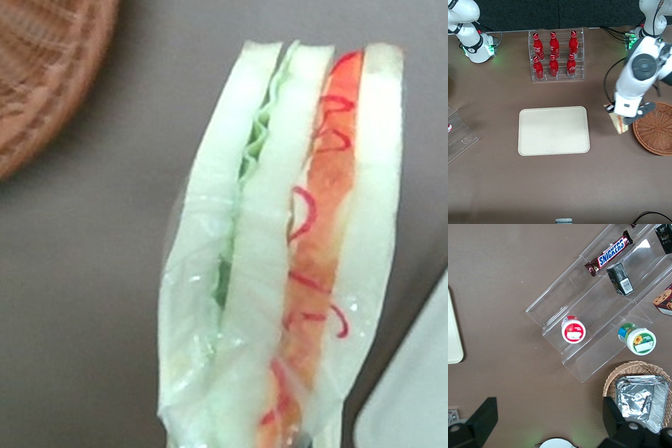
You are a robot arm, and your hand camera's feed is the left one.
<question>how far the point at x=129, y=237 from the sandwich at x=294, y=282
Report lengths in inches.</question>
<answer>Approximately 12.2 in.</answer>
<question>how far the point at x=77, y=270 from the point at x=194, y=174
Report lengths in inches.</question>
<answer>Approximately 12.5 in.</answer>
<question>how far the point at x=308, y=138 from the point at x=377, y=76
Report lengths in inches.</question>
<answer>Approximately 0.9 in.</answer>
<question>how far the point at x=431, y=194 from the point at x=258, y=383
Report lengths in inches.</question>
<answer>Approximately 11.6 in.</answer>
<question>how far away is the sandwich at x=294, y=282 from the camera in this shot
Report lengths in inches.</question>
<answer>Maybe 5.2 in.</answer>
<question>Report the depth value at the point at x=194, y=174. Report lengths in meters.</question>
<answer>I'd say 0.146 m.</answer>
